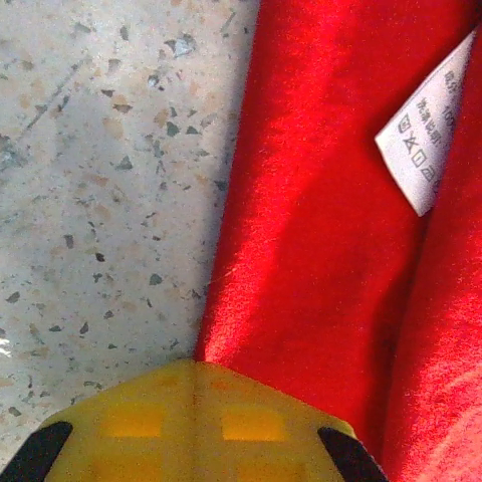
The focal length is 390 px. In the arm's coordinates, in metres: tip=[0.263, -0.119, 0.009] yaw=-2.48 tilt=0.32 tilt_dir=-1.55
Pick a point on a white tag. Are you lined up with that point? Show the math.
White tag: pixel (425, 130)
Going straight down, the gripper lands at: (194, 384)
Error right in the image ≈ 0.050 m
Error up in the image ≈ 0.059 m
Image right, in the arm's axes = (cos(yaw), sin(yaw)) = (cos(-2.48), sin(-2.48)) = (-0.789, -0.614)
Image up, in the arm's axes = (-sin(yaw), cos(yaw)) = (0.614, -0.789)
Move = error right × image right + error up × image up = 0.050 × (-0.789, -0.614) + 0.059 × (0.614, -0.789) = (-0.003, -0.077) m
Target = tip + move = (0.263, -0.119) + (-0.003, -0.077) = (0.260, -0.196) m
Length of the move = √((-0.003)² + (-0.077)²) = 0.077 m
Lined up (within 0.02 m)? 0.077 ≥ 0.02, so no
